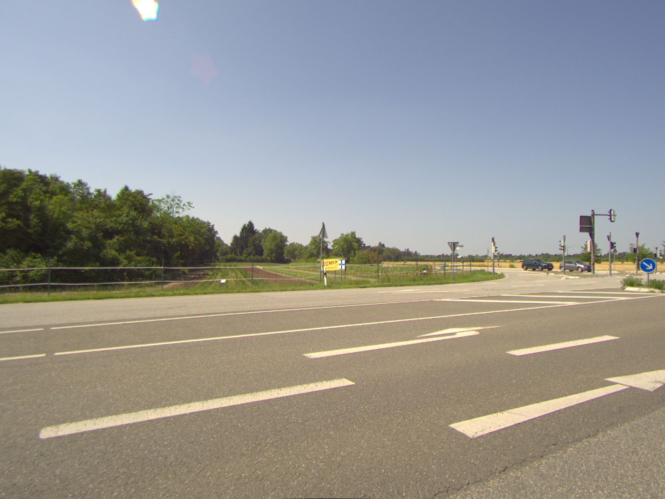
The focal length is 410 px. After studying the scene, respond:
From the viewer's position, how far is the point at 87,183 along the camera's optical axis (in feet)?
150

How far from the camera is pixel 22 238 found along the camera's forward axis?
37195 mm

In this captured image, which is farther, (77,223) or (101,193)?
(101,193)

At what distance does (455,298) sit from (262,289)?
8.30 metres

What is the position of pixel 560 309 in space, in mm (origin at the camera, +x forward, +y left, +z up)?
(10940, -6103, -1532)

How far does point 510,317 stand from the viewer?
9407 mm

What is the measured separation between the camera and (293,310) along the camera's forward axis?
962 cm

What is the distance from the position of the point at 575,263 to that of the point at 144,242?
182 feet

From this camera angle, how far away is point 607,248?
5975 centimetres

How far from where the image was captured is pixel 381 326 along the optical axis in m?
7.91

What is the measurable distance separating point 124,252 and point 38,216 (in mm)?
7808

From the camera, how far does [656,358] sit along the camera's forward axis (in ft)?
19.8

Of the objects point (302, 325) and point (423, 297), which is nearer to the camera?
point (302, 325)

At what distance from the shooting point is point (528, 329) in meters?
8.06

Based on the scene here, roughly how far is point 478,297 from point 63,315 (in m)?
11.3

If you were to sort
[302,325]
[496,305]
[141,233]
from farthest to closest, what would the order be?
[141,233], [496,305], [302,325]

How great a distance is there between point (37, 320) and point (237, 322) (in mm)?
3767

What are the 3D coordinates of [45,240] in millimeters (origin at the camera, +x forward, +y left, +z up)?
(39660, 27901, 788)

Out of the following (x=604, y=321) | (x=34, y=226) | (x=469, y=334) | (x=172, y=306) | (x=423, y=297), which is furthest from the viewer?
(x=34, y=226)

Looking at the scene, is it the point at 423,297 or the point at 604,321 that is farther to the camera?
the point at 423,297

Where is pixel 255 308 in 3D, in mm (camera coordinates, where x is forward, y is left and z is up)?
(9787, 1836, -1362)

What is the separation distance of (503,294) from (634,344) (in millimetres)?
7500

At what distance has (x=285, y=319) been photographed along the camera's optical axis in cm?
858
